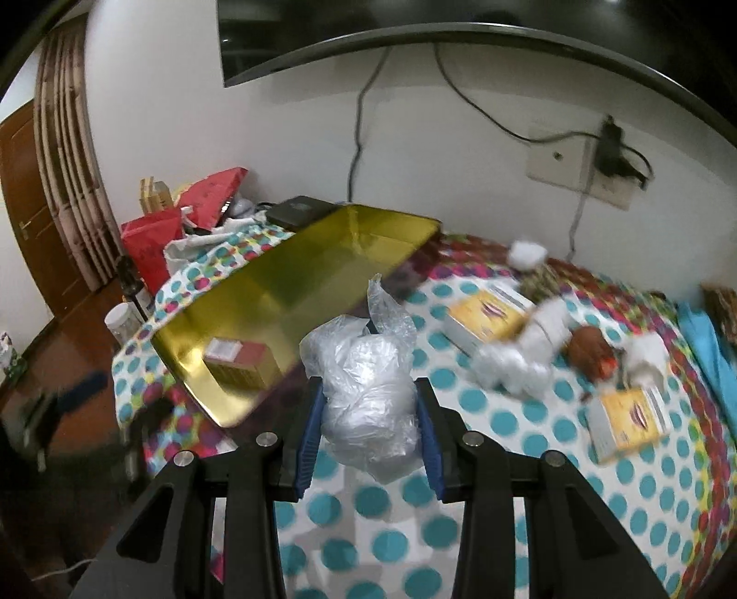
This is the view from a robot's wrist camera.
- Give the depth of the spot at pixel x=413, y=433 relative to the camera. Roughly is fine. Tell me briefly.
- The camera is 0.10 m from the spot at pixel x=413, y=433.
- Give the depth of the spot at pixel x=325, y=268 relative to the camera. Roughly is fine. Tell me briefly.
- The camera is 0.38 m from the spot at pixel x=325, y=268.
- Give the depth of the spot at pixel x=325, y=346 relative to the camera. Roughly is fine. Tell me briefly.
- The camera is 0.12 m from the spot at pixel x=325, y=346.
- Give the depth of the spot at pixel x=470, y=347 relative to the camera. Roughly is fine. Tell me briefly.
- The camera is 0.24 m from the spot at pixel x=470, y=347.
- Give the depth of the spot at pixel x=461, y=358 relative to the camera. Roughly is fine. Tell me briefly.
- The camera is 0.25 m from the spot at pixel x=461, y=358.
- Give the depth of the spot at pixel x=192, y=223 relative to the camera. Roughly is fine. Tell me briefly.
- The camera is 0.49 m from the spot at pixel x=192, y=223.
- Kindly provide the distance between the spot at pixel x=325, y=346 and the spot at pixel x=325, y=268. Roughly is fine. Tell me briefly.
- Around 0.27 m, point to point.
